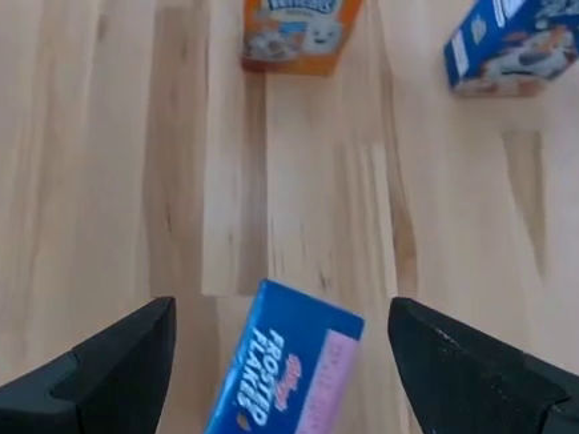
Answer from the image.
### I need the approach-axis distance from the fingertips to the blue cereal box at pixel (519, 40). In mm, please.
212 mm

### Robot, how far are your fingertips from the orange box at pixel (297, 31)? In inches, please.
9.6 in

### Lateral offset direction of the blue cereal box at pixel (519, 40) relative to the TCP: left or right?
Right

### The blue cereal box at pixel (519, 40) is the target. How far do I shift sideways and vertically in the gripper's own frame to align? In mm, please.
167 mm to the right, 85 mm up

